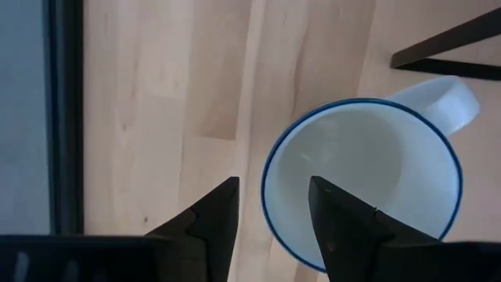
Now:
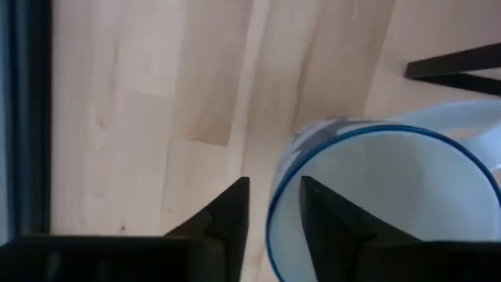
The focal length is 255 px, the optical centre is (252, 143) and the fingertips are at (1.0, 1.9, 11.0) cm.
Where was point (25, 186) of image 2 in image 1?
[63, 186]
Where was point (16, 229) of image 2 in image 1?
[56, 225]
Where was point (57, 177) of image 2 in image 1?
[89, 176]
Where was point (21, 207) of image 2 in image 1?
[60, 205]
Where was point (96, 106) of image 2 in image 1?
[120, 111]
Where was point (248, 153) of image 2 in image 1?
[253, 145]
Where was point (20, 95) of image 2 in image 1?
[59, 104]
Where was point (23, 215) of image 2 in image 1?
[61, 211]
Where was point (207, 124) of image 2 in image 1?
[215, 121]
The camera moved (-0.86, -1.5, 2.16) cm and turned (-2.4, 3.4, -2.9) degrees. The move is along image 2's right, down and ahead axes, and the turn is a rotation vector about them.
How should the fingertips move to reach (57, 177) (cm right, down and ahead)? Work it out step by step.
In image 1: (89, 176)
Lens distortion: small
Without the rotation = (89, 176) rotated by (2.4, -3.4, 2.9) degrees = (66, 157)
Disparity in y = 157 - 177 = -20 px
Pixels from centre = 157 - 143 = 14 px
Depth = (focal length · move down - pixels from centre · move ahead) / disparity = (255 · (-1.5) - 14 · 2.16) / (-20) = (-382.5 - 30.24) / (-20) = -412.74 / (-20) = 20.6 cm
Right of the camera ≈ -16.0 cm
Down from the camera ≈ 2.7 cm
Offset = (right, down, depth) - fingertips = (-16.0, 2.7, 20.6) - (1.0, 1.9, 11.0) = (-17.0, 0.8, 9.6) cm
Between the fingers? no
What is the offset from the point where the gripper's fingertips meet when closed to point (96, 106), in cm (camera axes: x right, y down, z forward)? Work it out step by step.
In image 1: (120, 111)
Lens distortion: small, but the parallax is too slight for a reliable depth
Depth by eye ≈ 19.2 cm
Right of the camera ≈ -11.9 cm
Down from the camera ≈ -2.8 cm
Offset = (right, down, depth) - fingertips = (-11.9, -2.8, 19.2) - (1.0, 1.9, 11.0) = (-12.9, -4.7, 8.2) cm
Between the fingers? no
